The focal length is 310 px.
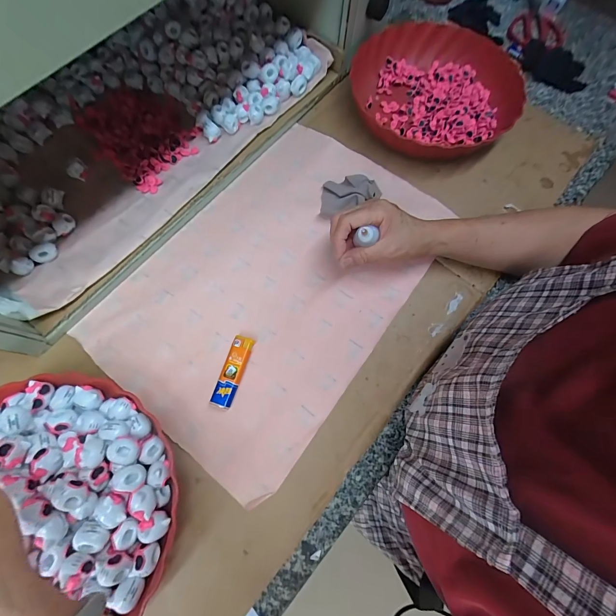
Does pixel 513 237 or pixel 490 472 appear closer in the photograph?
pixel 490 472

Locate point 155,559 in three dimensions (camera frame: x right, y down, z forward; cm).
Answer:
(-13.5, 22.1, 27.0)

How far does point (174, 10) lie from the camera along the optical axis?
44.8 centimetres

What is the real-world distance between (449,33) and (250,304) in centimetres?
52.1

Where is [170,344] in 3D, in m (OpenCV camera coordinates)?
(-0.160, 0.042, 0.357)

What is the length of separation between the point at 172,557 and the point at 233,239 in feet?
1.146

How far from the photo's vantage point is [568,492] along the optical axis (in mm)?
157

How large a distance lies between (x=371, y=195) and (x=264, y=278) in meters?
0.176

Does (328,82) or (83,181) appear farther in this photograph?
(328,82)

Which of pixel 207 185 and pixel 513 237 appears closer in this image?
pixel 513 237

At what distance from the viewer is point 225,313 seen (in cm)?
37.3

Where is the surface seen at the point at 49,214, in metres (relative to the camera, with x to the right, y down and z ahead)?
(-0.312, -0.113, 0.371)

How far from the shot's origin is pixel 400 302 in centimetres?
38.3

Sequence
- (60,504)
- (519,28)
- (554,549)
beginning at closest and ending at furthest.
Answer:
(554,549) → (60,504) → (519,28)

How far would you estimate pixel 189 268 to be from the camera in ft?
1.283

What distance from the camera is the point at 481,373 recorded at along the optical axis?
0.212 metres

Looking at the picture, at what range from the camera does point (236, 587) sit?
0.292 metres

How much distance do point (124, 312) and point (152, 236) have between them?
0.327 feet

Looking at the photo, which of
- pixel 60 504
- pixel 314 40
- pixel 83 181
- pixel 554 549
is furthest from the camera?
pixel 314 40

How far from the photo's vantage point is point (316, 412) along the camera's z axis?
0.339m

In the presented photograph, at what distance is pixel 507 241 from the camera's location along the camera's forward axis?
0.356m

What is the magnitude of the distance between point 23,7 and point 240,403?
42.7 cm

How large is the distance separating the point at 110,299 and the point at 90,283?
0.027m
